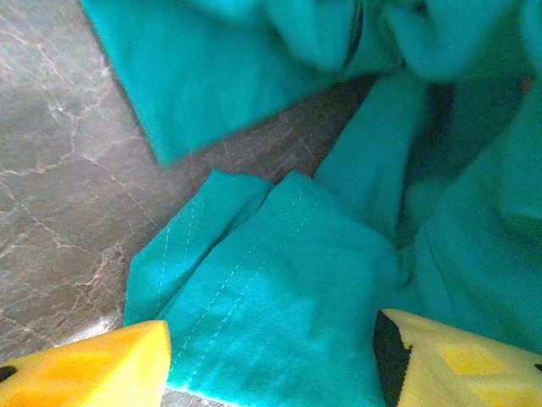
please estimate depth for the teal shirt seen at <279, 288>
9.4 centimeters
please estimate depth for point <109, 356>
6.9 centimeters
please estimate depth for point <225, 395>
8.8 centimeters
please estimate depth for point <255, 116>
12.1 centimeters
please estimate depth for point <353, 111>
15.2 centimeters
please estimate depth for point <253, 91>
11.8 centimeters
